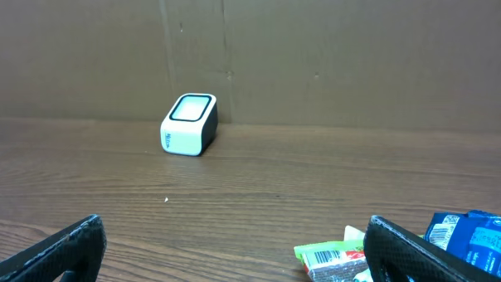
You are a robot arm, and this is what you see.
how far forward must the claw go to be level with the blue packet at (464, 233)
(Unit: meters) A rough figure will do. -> 0.08
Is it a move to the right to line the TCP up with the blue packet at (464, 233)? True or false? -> True
